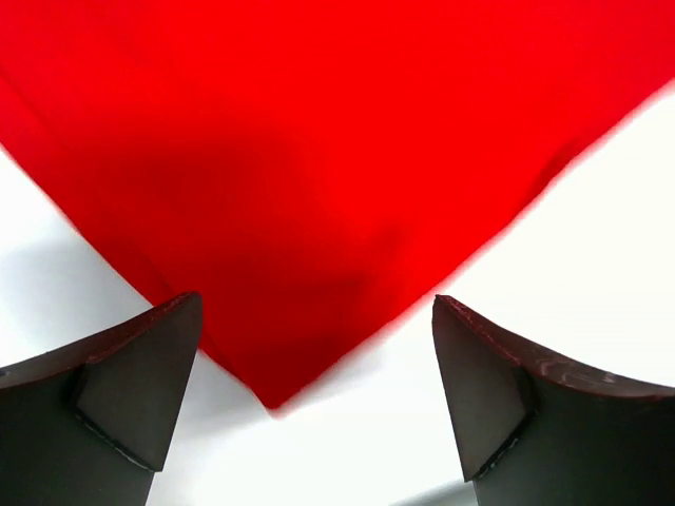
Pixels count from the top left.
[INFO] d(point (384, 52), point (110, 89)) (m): 0.10
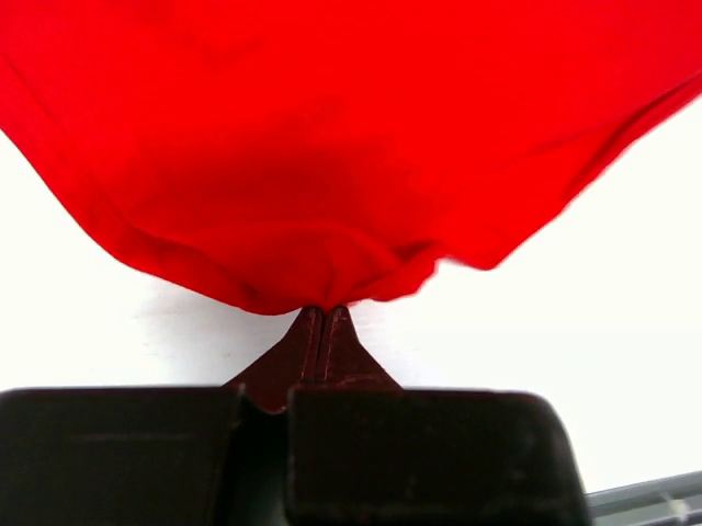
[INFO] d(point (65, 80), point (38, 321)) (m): 0.09
